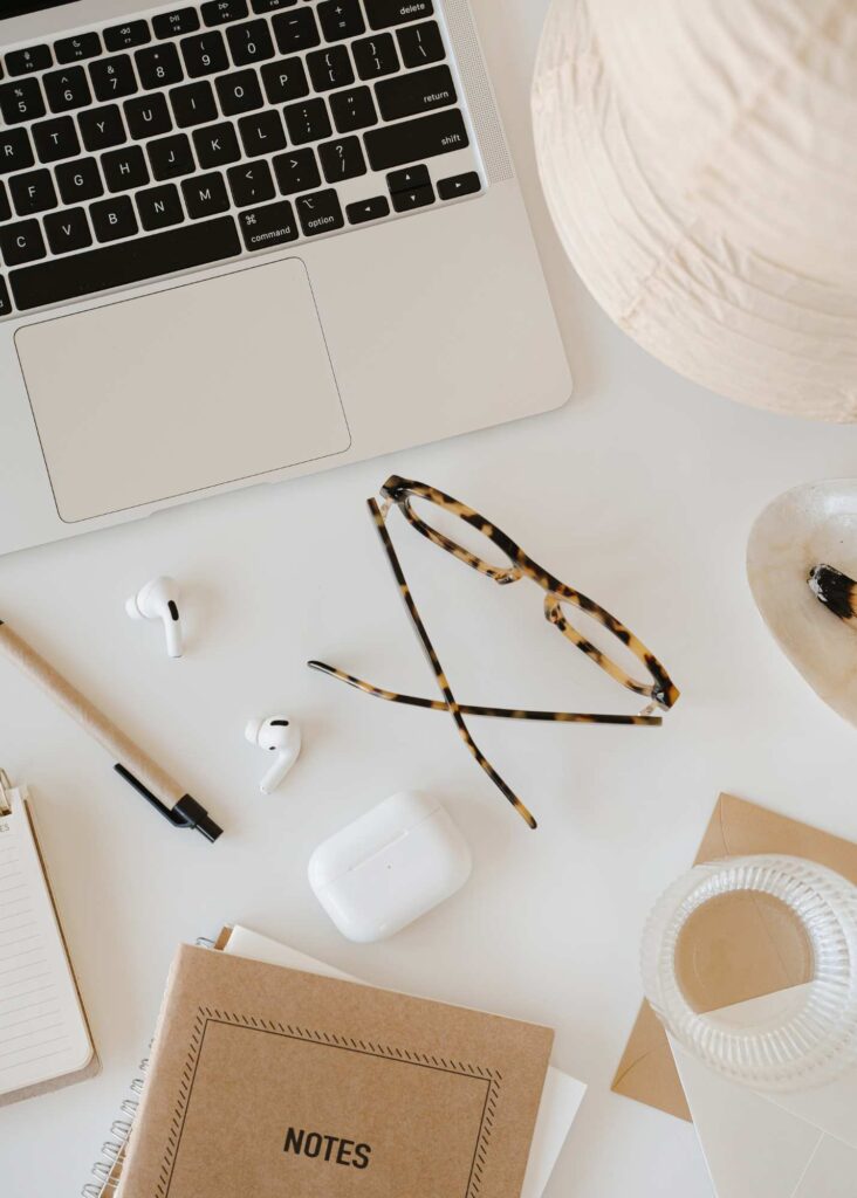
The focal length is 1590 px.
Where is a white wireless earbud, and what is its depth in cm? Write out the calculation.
Pixel: (159, 608)
Edge pixels: (146, 583), (180, 655)
Size in the image = √((180 − 146)² + (655 − 583)²) = 80 px
Real size ≈ 3.1 cm
Distance from the camera = focal length × real size ÷ size in the image = 1590 × 3.1 ÷ 80 = 61.6 cm
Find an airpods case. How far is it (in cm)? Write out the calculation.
Pixel: (390, 866)
Edge pixels: (324, 909), (454, 825)
Size in the image = √((454 − 324)² + (909 − 825)²) = 155 px
Real size ≈ 5.9 cm
Distance from the camera = focal length × real size ÷ size in the image = 1590 × 5.9 ÷ 155 = 60.5 cm
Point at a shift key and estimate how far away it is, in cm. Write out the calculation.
Pixel: (416, 139)
Edge pixels: (367, 152), (465, 126)
Size in the image = √((465 − 367)² + (152 − 126)²) = 101 px
Real size ≈ 3.9 cm
Distance from the camera = focal length × real size ÷ size in the image = 1590 × 3.9 ÷ 101 = 61.4 cm
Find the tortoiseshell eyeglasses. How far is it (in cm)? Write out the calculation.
Pixel: (506, 576)
Edge pixels: (369, 507), (653, 727)
Size in the image = √((653 − 369)² + (727 − 507)²) = 359 px
Real size ≈ 13.7 cm
Distance from the camera = focal length × real size ÷ size in the image = 1590 × 13.7 ÷ 359 = 60.7 cm
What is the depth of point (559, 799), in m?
0.628
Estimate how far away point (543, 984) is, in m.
0.623
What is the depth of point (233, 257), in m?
0.615
